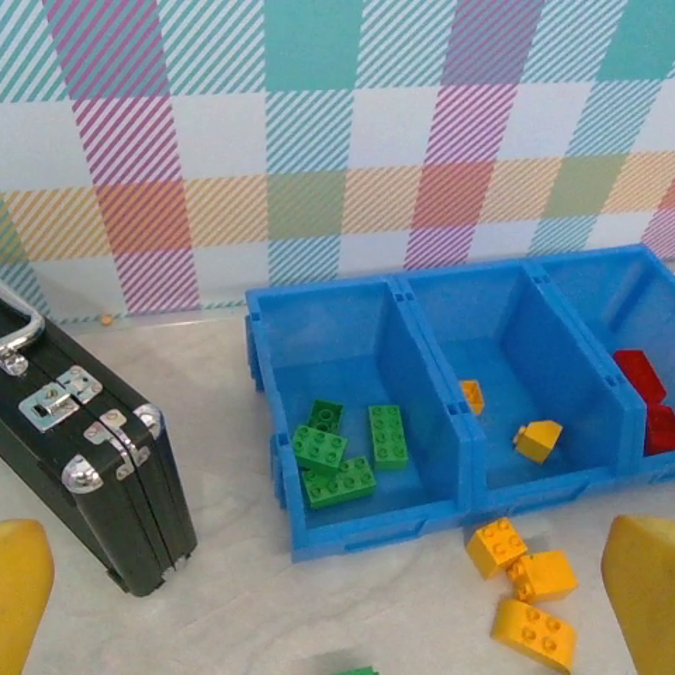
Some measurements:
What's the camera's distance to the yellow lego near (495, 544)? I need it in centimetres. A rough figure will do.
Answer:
46 cm
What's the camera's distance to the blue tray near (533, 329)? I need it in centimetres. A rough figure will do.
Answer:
58 cm
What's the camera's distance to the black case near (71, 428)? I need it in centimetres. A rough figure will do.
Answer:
31 cm
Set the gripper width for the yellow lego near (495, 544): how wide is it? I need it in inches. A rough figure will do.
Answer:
2 in
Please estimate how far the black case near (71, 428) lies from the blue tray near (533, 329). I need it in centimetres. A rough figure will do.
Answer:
46 cm
